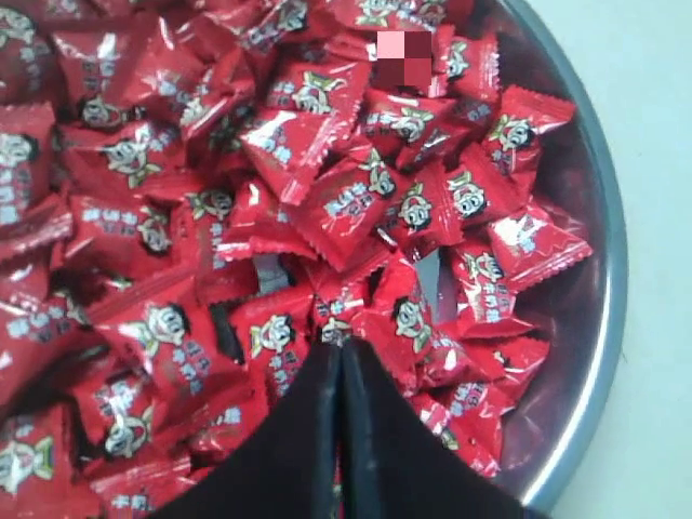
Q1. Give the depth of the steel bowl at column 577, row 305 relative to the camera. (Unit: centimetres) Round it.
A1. Maybe 18 cm.

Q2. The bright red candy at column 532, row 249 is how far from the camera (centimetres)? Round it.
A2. Around 18 cm.

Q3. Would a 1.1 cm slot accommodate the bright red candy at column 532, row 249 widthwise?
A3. nope

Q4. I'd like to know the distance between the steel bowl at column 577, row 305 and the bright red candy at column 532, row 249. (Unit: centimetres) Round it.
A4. The distance is about 2 cm.

